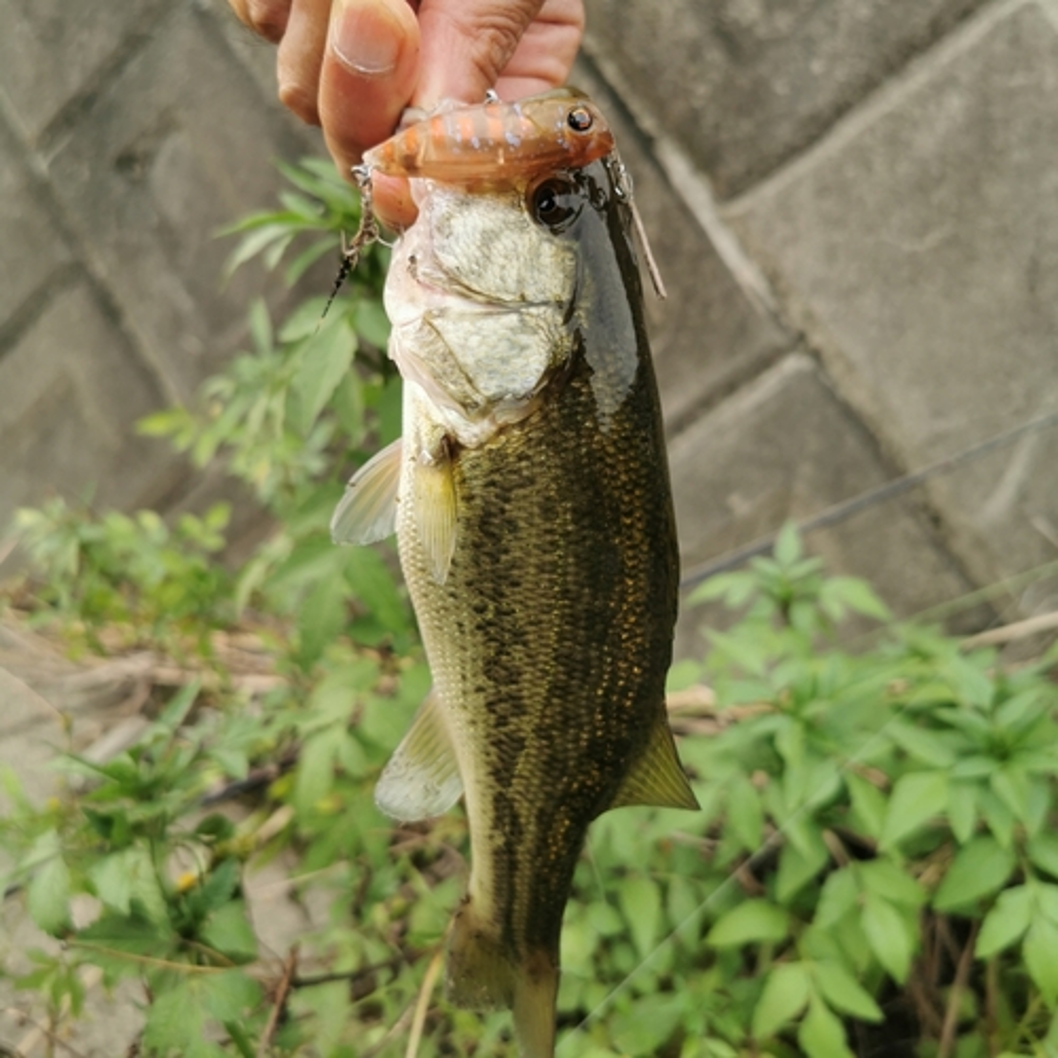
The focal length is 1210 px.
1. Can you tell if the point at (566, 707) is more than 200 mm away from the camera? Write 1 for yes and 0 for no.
1
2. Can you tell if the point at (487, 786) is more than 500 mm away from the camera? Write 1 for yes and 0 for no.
0
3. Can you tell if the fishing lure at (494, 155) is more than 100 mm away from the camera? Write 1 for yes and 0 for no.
1
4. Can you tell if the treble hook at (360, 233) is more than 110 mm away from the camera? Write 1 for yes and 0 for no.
1
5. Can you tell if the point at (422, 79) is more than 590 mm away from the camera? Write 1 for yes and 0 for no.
0
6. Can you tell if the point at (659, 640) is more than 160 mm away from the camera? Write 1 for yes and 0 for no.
1
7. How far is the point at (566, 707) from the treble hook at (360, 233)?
113 mm
